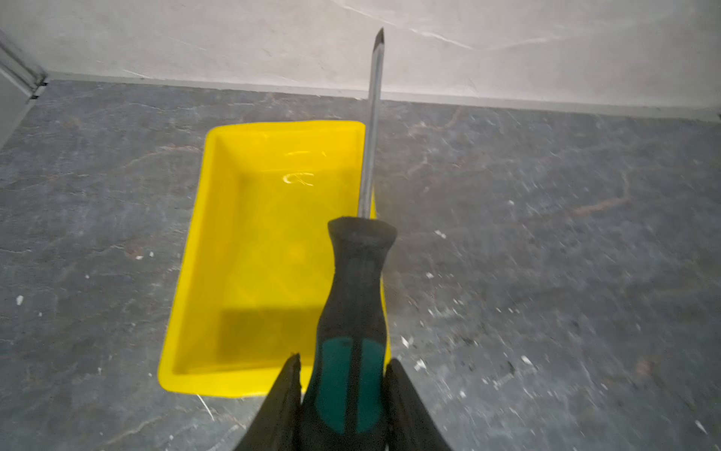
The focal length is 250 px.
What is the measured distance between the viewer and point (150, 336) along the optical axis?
263mm

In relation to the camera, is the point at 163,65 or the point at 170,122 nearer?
the point at 170,122

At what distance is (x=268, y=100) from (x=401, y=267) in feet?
0.998

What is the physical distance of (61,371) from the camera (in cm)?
25.0

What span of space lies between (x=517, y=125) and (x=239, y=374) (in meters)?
0.470

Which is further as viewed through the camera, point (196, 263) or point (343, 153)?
point (343, 153)

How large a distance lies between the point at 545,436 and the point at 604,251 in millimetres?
216

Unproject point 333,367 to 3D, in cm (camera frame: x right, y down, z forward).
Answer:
(-0.4, 3.9, 7.4)

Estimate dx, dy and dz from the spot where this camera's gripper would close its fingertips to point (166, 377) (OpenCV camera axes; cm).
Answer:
(-13.3, 5.6, 9.1)

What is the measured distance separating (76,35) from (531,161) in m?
0.717

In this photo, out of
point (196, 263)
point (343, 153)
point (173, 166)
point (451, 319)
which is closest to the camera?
point (196, 263)

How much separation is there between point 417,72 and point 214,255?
0.375 metres

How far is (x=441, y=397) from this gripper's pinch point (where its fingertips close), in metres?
0.212

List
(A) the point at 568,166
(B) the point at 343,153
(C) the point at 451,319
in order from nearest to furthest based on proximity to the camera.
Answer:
(C) the point at 451,319, (B) the point at 343,153, (A) the point at 568,166

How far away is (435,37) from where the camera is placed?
13.82 inches

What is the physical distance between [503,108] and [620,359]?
340 mm

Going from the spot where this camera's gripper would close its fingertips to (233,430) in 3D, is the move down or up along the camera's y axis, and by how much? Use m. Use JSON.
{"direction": "down", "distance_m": 0.130}

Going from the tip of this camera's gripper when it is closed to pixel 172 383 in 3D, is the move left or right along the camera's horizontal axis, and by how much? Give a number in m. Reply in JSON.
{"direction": "left", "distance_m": 0.128}

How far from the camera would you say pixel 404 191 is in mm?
339

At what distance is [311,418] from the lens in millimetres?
71

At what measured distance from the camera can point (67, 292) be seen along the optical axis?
276mm

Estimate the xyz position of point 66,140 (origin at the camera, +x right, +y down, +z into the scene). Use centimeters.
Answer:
(-39.1, -10.8, 34.9)

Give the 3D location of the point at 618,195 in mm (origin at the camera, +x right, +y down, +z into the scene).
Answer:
(369, -36, 344)

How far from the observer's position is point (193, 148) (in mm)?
349

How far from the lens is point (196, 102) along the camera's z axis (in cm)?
37.9

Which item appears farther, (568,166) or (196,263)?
(568,166)

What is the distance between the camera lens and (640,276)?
0.989 ft
